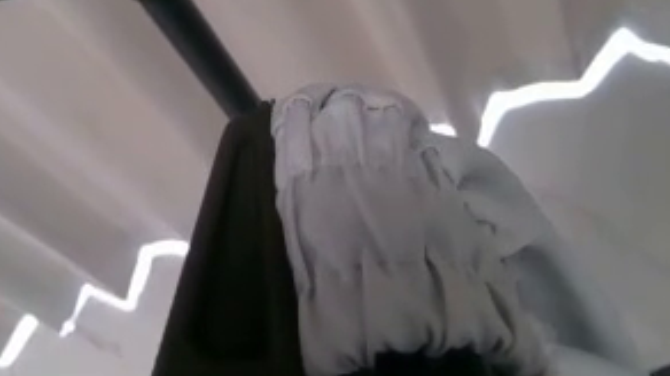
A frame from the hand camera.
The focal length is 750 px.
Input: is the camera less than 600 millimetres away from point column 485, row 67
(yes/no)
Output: No
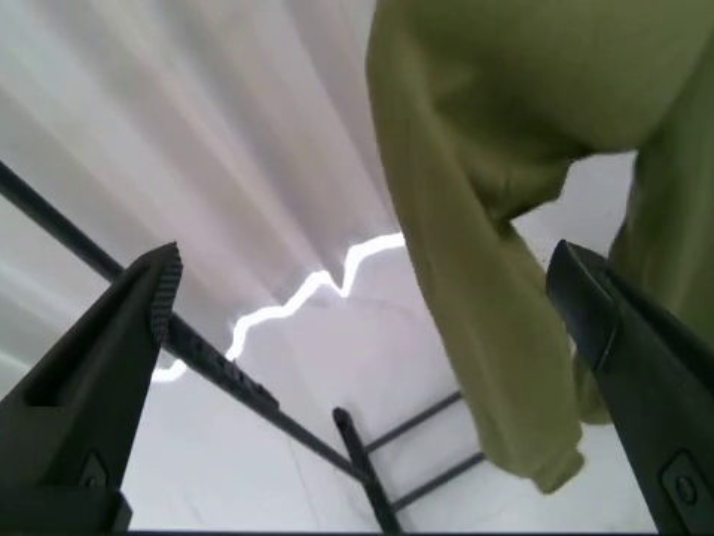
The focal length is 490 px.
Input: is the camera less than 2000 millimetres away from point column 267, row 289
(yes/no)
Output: Yes
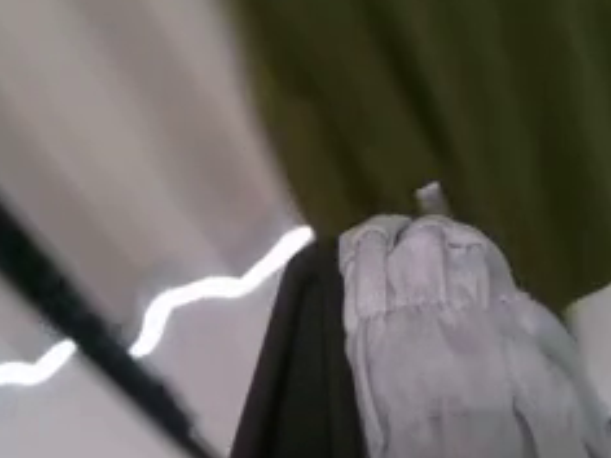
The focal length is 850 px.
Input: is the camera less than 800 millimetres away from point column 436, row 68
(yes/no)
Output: Yes
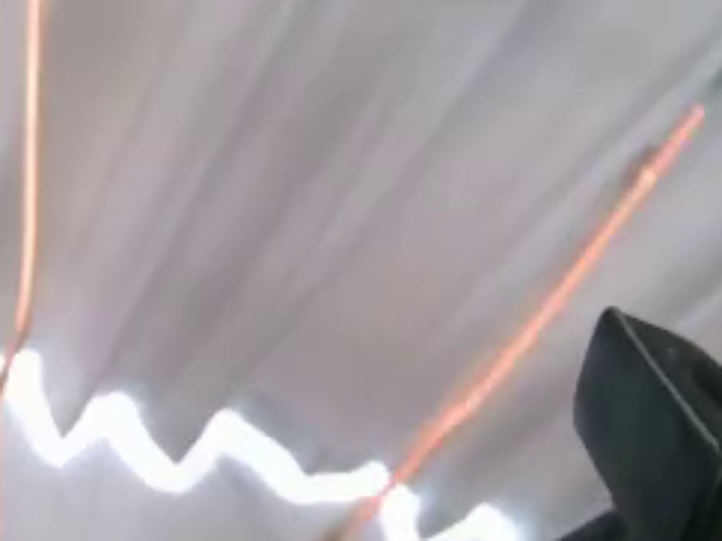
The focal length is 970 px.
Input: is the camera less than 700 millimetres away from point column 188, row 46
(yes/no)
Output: No
